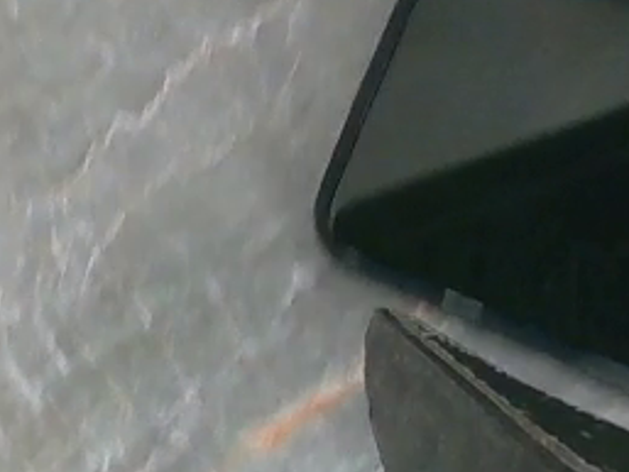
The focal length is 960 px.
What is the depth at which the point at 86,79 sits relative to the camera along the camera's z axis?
0.25 m

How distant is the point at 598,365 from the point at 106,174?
0.12 metres

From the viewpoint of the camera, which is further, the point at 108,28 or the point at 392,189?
the point at 108,28

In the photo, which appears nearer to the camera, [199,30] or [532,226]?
[532,226]

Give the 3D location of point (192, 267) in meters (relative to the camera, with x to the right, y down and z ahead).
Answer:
(-0.030, 0.008, 0.235)

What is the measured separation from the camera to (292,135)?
23.0 cm

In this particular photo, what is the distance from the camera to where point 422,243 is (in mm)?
215

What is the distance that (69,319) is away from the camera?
9.60 inches

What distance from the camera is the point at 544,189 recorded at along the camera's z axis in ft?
0.68

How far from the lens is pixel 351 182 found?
22.0cm

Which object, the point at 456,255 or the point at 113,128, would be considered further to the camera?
the point at 113,128

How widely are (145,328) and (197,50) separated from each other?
2.80 inches

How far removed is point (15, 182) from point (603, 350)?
0.489 feet

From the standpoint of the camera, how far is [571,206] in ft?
0.68

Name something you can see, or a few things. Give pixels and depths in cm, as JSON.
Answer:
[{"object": "phone", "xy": [622, 184], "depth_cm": 20.5}]

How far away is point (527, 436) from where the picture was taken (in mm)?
100

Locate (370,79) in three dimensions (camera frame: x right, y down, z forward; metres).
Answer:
(0.012, -0.035, 0.220)

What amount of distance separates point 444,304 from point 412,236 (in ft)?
0.06
